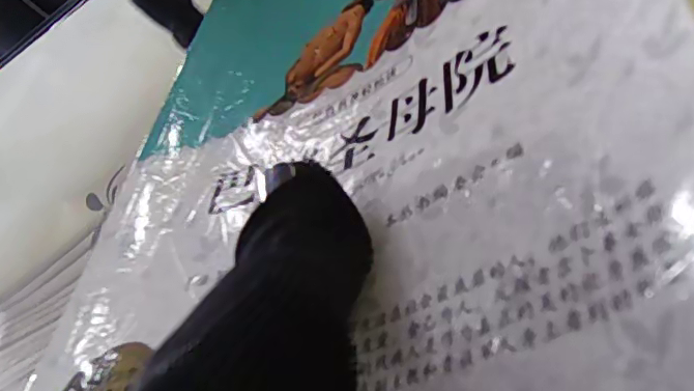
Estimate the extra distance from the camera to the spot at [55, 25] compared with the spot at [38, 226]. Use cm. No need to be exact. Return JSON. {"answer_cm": 18}
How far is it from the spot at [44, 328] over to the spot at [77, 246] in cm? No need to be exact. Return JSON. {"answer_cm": 11}
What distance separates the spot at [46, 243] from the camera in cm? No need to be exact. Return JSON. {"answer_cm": 82}
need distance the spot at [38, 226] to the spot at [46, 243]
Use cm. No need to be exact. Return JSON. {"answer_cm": 3}
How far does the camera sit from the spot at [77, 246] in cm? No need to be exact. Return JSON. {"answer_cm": 80}
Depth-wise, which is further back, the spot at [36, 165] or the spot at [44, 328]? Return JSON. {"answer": "spot at [36, 165]"}
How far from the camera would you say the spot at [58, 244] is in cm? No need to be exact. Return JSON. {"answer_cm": 81}
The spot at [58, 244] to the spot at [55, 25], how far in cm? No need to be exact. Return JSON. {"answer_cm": 41}
